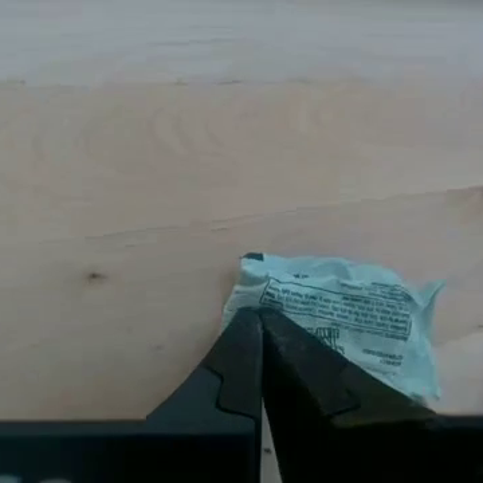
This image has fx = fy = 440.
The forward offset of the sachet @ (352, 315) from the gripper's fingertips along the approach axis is 6 millimeters.
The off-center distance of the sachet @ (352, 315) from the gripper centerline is 27 millimeters to the right.
